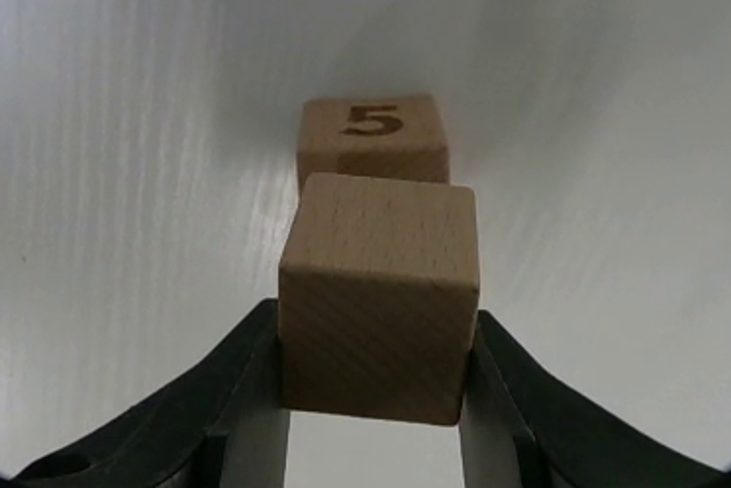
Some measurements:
| grip width for the plain light-brown wooden cube @ column 379, row 285 | 31 mm. |
| 3D dist the plain light-brown wooden cube @ column 379, row 285 to the small light-brown wooden cube @ column 383, row 138 | 42 mm. |
| the plain light-brown wooden cube @ column 379, row 285 depth (from camera) | 117 mm. |
